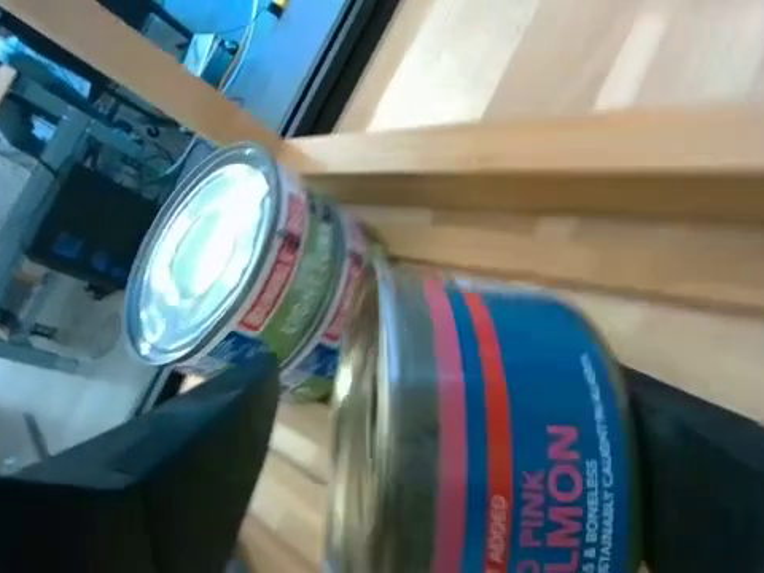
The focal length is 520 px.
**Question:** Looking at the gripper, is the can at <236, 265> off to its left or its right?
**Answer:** left

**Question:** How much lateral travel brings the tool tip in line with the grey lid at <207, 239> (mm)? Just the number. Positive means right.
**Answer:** -70

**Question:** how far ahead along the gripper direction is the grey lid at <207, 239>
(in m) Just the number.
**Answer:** 0.074

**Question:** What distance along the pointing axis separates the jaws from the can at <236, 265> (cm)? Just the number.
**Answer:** 5.4

